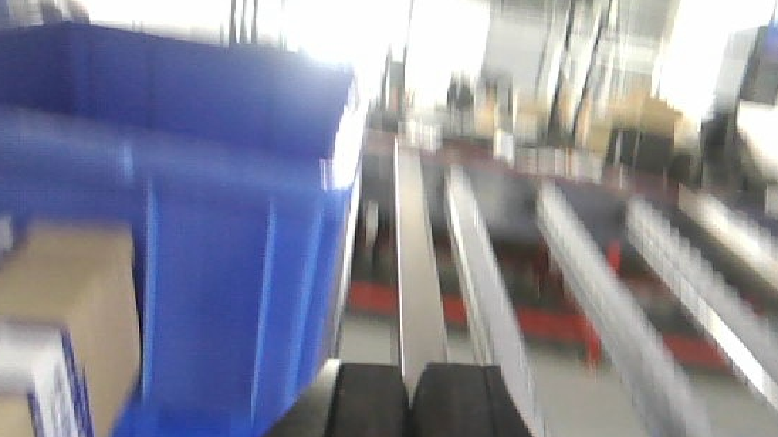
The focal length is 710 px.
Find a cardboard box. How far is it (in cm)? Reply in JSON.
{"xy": [67, 278], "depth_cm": 32.9}
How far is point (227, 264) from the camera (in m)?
0.37
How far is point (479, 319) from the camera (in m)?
0.72
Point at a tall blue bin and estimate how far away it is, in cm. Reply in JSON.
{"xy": [77, 151], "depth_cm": 34.0}
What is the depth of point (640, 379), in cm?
67.8
